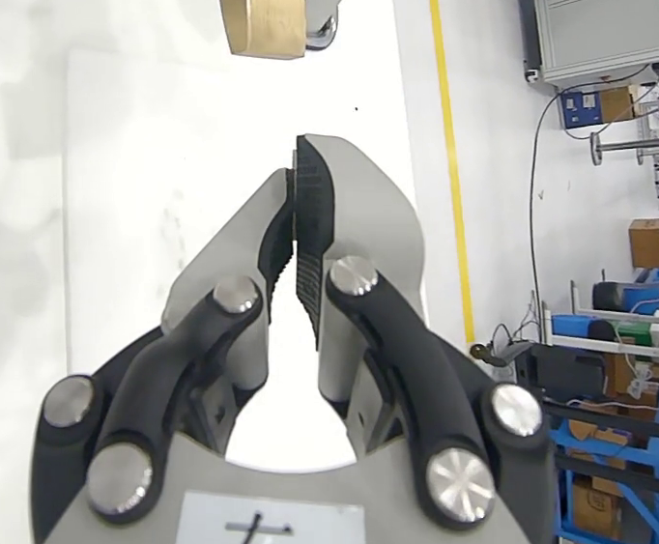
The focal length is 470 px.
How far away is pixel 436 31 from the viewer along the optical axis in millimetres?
2130

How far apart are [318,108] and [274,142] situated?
2.70 inches

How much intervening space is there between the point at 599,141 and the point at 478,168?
2.59 meters

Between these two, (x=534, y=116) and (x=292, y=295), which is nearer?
(x=292, y=295)

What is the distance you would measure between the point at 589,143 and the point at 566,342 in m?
2.17

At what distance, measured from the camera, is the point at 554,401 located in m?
2.54

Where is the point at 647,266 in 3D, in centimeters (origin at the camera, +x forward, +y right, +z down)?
(564.4, 364.0, -7.5)

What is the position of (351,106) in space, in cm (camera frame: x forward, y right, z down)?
(45.4, 2.6, -16.6)

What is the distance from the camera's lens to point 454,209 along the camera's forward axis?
7.574 ft

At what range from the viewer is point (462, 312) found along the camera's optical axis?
2369 millimetres

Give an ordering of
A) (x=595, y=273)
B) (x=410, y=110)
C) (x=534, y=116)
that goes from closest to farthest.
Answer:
(x=410, y=110) → (x=534, y=116) → (x=595, y=273)

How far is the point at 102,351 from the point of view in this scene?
0.953 feet

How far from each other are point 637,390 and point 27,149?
10.756 ft

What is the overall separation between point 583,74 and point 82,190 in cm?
343.1

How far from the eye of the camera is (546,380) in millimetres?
2400

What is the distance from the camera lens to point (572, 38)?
2.85 meters

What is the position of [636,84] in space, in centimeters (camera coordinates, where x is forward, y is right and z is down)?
(328.2, 222.9, -132.6)

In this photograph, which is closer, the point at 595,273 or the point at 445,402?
the point at 445,402

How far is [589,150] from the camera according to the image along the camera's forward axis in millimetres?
4212

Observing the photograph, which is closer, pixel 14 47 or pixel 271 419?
pixel 14 47

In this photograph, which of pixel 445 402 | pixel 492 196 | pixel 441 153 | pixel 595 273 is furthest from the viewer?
pixel 595 273

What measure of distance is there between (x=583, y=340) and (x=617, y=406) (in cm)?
37.4

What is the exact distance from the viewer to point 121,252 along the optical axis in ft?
0.95
